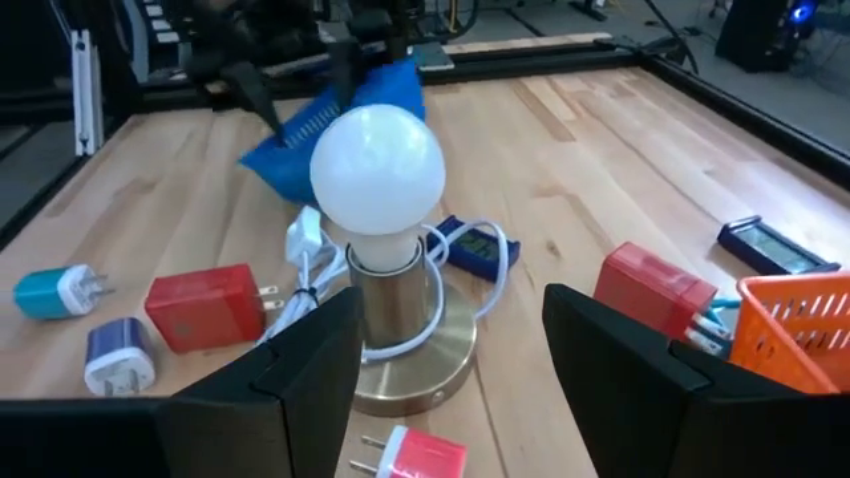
the red block seen at x=647, y=290 horizontal offset from tool tip: right by 4.6 inches
the white bulb lamp seen at x=376, y=163 offset left or right of the gripper: left by 1.2 inches
the white bulb lamp seen at x=376, y=163 approach depth from the gripper tips: 3.2 inches
measured fingertip distance to the blue basket seen at x=391, y=86: 13.0 inches
depth of the red block seen at x=647, y=290: 9.7 inches
